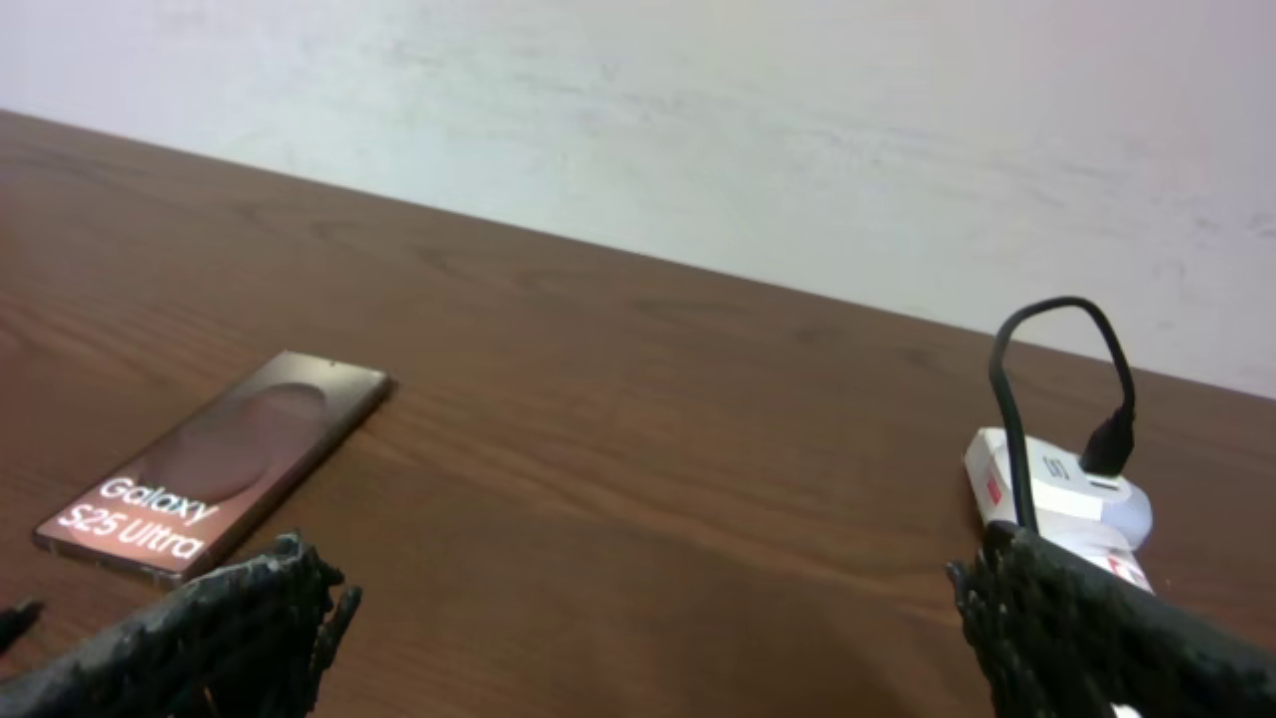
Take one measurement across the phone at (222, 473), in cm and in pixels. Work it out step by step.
Actual size: about 15.5 cm
Edge pixels: (101, 564), (363, 369)
Size in the image = sqrt((363 - 101)^2 + (564 - 369)^2) = 327 px
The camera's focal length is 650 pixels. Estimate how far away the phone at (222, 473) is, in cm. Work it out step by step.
Depth = focal length * actual size / size in the image = 650 * 15.5 / 327 = 30.8 cm
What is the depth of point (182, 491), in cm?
29.0
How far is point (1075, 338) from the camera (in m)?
0.555
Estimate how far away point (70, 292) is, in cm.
44.3
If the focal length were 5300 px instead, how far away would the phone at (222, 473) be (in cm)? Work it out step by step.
Depth = focal length * actual size / size in the image = 5300 * 15.5 / 327 = 251.2 cm
